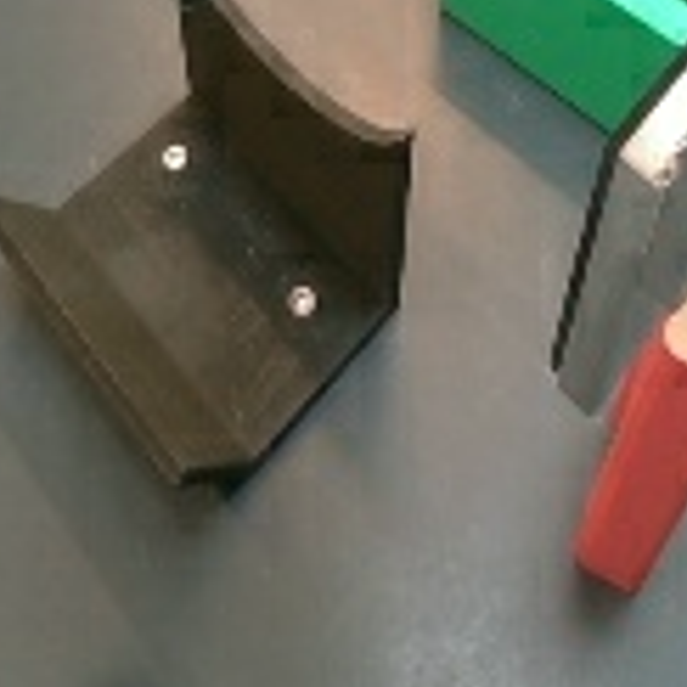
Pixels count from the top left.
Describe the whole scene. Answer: A dark, angled piece with a tall curved-edged wall and two shiny round spots, which look like screw heads, sits on a grey surface. To the right are a red bar-shaped object and a grey and white object with a dark edge, both cut off by the frame. Part of a green object shows in the upper right corner.
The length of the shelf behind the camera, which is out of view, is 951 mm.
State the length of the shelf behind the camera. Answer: The shelf behind the camera is 951 mm long.
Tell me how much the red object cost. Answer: The photo doesn't show what the red object cost, so I can't tell.
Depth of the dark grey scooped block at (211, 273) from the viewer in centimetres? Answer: 34.2 centimeters
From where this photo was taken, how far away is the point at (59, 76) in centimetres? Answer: 39.2 centimeters
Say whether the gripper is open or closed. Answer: I can't tell for certain whether the gripper is open or closed, because no pair of fingers is clearly visible in the photo.
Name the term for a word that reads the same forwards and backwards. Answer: A word that reads the same forwards and backwards is called a palindrome.
